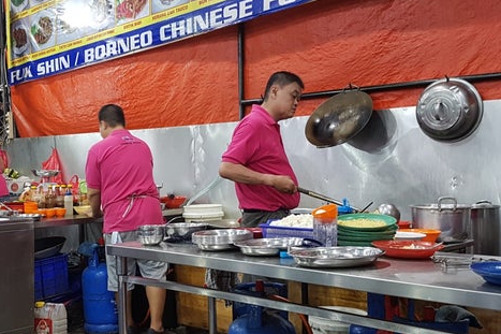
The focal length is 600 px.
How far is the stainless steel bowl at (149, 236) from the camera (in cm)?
294.7
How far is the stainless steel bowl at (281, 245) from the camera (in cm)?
248.8
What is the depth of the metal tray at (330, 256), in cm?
221.9
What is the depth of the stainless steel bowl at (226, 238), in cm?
267.8
